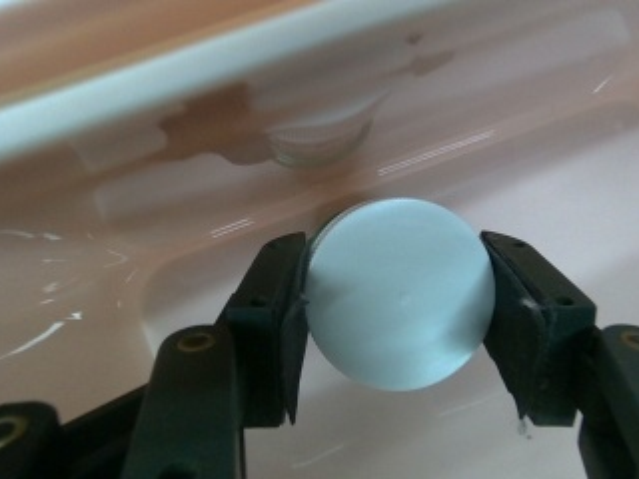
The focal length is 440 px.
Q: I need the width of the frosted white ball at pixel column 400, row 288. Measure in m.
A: 0.039 m
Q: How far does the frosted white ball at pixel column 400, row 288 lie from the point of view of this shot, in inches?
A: 3.5 in
